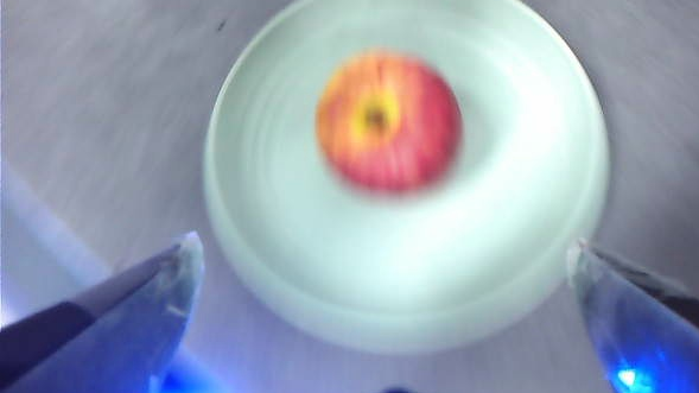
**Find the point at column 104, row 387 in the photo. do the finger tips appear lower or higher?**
higher

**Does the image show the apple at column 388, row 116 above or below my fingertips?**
above

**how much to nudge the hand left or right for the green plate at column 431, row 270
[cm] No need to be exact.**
2 cm right

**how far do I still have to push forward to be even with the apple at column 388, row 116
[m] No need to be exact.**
0.10 m

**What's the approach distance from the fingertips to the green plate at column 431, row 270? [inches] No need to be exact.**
5 in

